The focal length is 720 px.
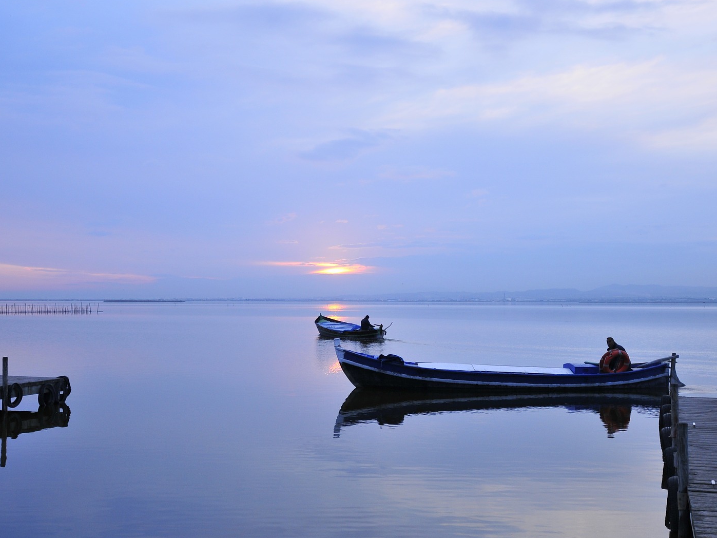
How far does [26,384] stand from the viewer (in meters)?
20.2

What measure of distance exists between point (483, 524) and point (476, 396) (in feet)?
47.5

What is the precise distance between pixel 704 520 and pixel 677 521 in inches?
61.1

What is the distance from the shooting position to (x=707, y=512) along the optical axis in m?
8.26

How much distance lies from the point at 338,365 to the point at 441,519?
88.8 ft

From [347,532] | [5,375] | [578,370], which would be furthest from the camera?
[578,370]

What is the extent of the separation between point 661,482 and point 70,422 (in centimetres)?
1496

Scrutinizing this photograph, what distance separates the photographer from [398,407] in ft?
75.8

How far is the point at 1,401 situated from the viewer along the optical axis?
21888mm

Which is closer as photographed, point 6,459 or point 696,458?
point 696,458

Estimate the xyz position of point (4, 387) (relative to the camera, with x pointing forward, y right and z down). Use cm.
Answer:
(1911, -956, 320)

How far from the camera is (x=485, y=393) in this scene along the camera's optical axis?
25.2m

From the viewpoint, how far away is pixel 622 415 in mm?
22776

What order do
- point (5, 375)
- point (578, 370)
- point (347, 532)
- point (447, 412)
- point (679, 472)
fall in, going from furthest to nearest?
point (578, 370)
point (447, 412)
point (5, 375)
point (347, 532)
point (679, 472)

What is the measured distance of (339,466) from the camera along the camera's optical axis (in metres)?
14.8

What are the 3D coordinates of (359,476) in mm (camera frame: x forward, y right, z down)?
(13969, 6, 4010)

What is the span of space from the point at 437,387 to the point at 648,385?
307 inches

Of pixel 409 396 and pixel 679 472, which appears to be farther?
pixel 409 396

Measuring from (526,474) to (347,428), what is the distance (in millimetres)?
6102

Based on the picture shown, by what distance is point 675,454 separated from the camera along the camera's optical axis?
34.0 ft

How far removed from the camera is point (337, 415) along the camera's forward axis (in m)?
21.6

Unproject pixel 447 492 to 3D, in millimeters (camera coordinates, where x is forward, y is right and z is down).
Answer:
(12945, 1582, 3982)

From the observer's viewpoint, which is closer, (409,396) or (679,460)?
(679,460)
